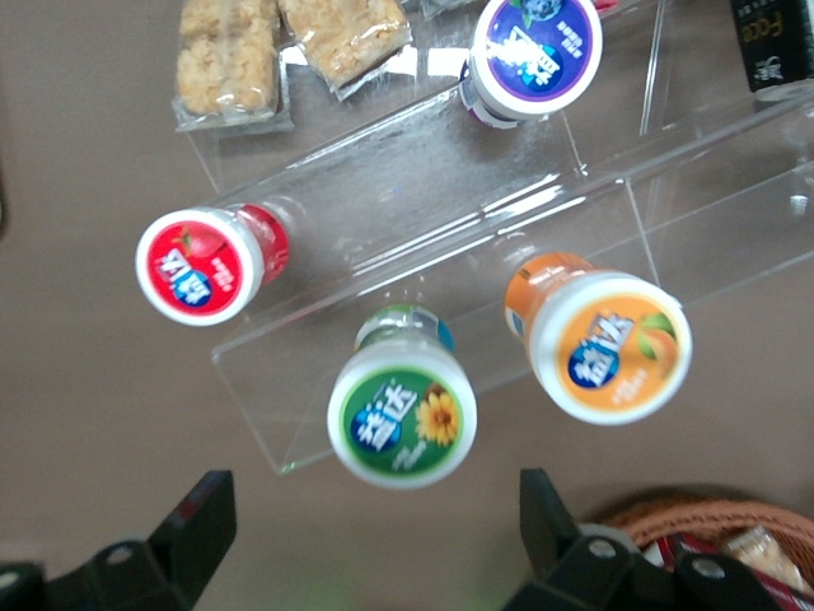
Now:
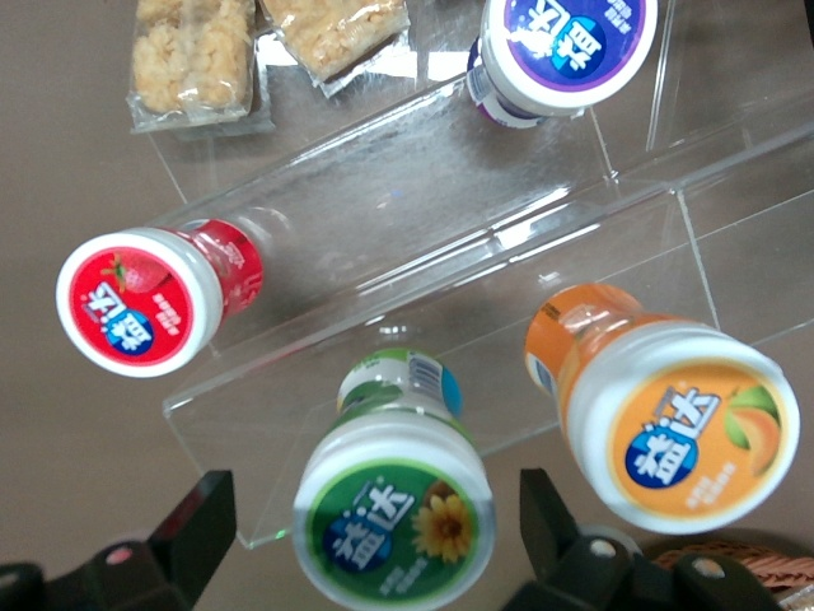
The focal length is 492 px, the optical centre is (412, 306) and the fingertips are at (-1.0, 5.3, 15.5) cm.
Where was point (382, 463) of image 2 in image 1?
[394, 369]
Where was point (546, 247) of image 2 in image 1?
[522, 224]
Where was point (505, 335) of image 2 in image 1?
[490, 297]
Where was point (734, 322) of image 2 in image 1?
[673, 285]
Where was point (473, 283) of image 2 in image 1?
[464, 253]
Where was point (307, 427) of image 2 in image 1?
[328, 370]
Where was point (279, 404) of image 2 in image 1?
[306, 352]
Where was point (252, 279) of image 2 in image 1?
[281, 253]
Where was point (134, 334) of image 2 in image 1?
[196, 290]
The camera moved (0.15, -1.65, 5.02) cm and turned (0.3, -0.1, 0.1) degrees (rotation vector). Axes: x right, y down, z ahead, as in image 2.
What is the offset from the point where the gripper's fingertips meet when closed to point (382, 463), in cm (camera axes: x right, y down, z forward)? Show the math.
Match in image 1: (394, 369)
Lens distortion: small
Without the rotation = (394, 369) rotated by (-0.3, 0.1, -0.1) degrees = (395, 372)
Shift in y = 372 - 463 = -91 px
Pixels from centre = 372 - 306 = 66 px
Depth = (focal length * move down - pixels from centre * move ahead) / shift = (492 * (-1.65) - 66 * 5.02) / (-91) = (-811.8 - 331.32) / (-91) = -1143.12 / (-91) = 12.6 cm
Right of the camera = (x - centre x) * depth / focal length = (382 - 412) * 12.6 / 492 = -0.8 cm
Down from the camera = (y - centre y) * depth / focal length = (463 - 306) * 12.6 / 492 = 4.0 cm
From the fingertips = (right, down, depth) - fingertips = (-0.8, 4.0, 12.6) - (-1.0, 5.3, 15.5) = (0.2, -1.3, -2.9) cm
Between the fingers? maybe
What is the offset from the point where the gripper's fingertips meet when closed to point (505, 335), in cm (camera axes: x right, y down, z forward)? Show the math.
Match in image 1: (490, 297)
Lens distortion: small
Without the rotation = (490, 297) rotated by (-0.3, 0.1, -0.1) degrees = (491, 299)
Shift in y = 299 - 335 = -36 px
Pixels from centre = 299 - 306 = -7 px
Depth = (focal length * move down - pixels from centre * move ahead) / shift = (492 * (-1.65) - (-7) * 5.02) / (-36) = (-811.8 - (-35.14)) / (-36) = -776.66 / (-36) = 21.6 cm
Right of the camera = (x - centre x) * depth / focal length = (505 - 412) * 21.6 / 492 = 4.1 cm
Down from the camera = (y - centre y) * depth / focal length = (335 - 306) * 21.6 / 492 = 1.3 cm
From the fingertips = (right, down, depth) - fingertips = (4.1, 1.3, 21.6) - (-1.0, 5.3, 15.5) = (5.1, -4.0, 6.1) cm
Between the fingers? no
